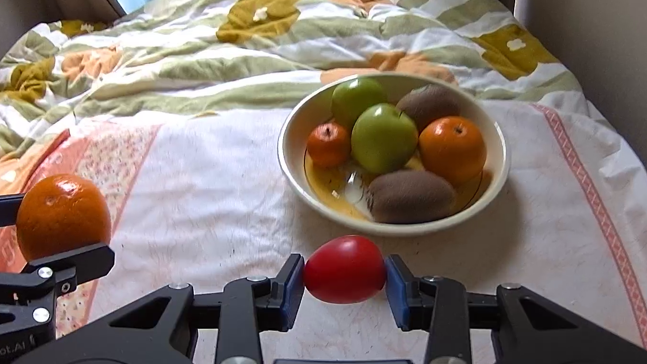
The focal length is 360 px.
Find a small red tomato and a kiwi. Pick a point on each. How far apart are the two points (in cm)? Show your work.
Small red tomato: at (345, 269), depth ≈ 12.9 cm
Kiwi: at (404, 196), depth ≈ 24.8 cm
Offset across the image ≈ 4.7 cm
Depth offset = 24.8 − 12.9 = 11.9 cm
Total distance = √(offset across the image² + depth offset²) = √(4.7² + 11.9²) = 12.8 cm
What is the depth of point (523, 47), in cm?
76.3
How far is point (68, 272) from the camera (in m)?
0.121
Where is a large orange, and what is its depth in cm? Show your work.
Position in the image: (451, 146)
Edges: (442, 118), (463, 183)
Apparent size = √((463 − 442)² + (183 − 118)²) = 68 px
Physical size ≈ 5.6 cm
Depth = focal length × physical size / apparent size = 360 × 5.6 / 68 = 29.6 cm
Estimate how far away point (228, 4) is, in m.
0.998
